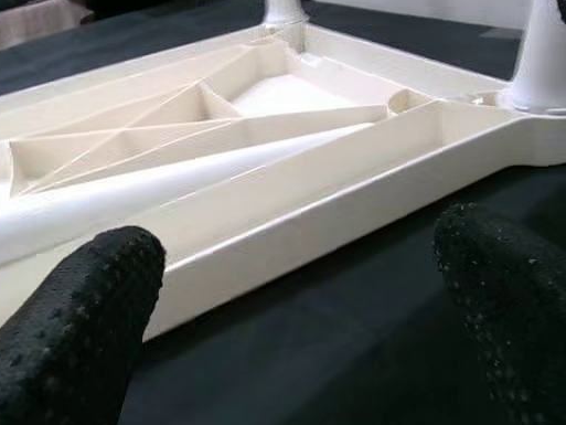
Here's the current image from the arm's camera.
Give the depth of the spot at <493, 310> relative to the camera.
approx. 3.2 inches

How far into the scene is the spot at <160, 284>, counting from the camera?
approx. 4.0 inches

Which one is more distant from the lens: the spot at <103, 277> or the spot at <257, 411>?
the spot at <257, 411>

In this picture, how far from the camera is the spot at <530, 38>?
approx. 10.7 inches

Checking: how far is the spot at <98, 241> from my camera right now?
approx. 3.3 inches

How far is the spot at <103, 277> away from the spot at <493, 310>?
approx. 2.7 inches

